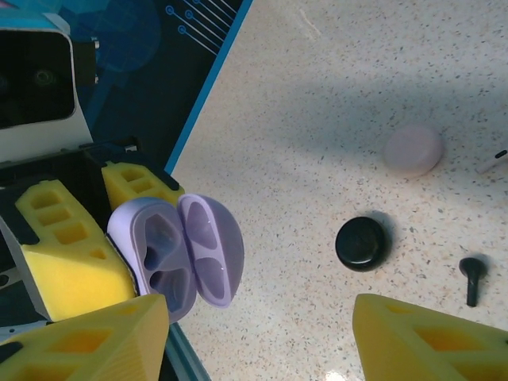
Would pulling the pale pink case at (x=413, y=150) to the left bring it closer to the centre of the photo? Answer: yes
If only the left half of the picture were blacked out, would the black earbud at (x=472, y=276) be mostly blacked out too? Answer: no
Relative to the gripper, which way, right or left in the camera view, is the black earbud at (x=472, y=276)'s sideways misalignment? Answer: right
